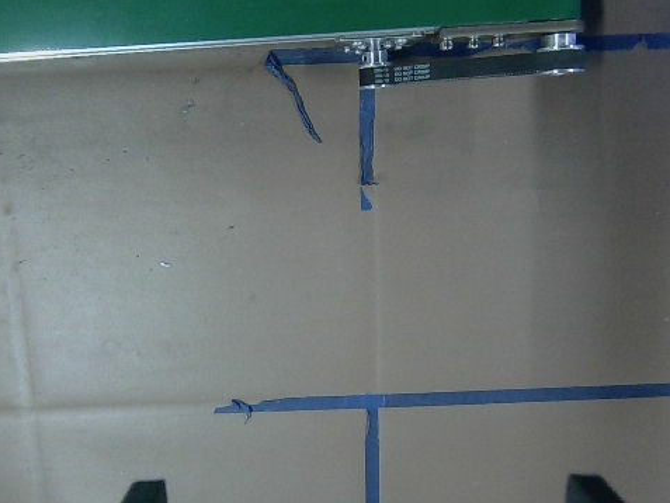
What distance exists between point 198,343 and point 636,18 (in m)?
0.36

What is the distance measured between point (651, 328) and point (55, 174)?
42.4 centimetres

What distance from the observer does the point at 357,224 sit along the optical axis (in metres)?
0.45

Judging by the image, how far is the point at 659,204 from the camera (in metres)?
0.45

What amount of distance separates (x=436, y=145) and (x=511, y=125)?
5.1cm

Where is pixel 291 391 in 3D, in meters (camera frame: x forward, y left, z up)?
(0.466, 0.031, -0.100)

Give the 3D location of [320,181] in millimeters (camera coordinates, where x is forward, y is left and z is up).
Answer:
(440, 10, 47)

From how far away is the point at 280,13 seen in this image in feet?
1.15

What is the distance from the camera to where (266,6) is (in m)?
0.35

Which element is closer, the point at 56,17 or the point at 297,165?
the point at 56,17

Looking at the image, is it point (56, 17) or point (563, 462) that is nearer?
point (56, 17)

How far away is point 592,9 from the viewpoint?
0.42m

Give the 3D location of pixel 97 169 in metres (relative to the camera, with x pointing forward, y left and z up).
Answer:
(0.434, 0.159, 0.055)

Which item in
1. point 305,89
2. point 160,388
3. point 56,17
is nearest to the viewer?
point 56,17

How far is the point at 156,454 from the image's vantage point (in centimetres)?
47.2

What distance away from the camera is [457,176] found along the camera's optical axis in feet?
1.45

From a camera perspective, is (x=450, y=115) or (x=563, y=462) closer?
(x=450, y=115)

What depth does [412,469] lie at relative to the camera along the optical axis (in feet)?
1.57

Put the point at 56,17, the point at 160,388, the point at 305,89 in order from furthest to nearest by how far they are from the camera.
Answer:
1. the point at 160,388
2. the point at 305,89
3. the point at 56,17

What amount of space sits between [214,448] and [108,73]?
27.1 centimetres

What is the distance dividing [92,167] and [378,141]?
192 mm

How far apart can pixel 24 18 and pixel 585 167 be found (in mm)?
355

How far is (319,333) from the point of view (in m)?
0.46
